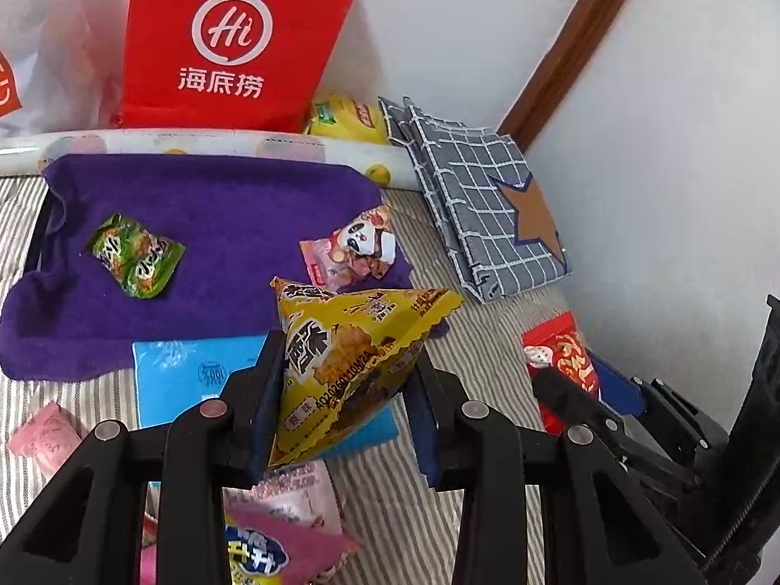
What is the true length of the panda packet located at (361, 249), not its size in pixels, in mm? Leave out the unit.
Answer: 89
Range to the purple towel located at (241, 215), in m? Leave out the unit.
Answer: 0.348
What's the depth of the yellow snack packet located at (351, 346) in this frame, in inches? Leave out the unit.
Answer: 3.3
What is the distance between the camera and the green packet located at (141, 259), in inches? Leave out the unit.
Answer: 9.7
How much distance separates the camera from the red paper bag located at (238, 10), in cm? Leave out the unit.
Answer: 28.8
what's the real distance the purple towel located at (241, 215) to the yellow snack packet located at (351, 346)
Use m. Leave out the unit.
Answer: 0.289
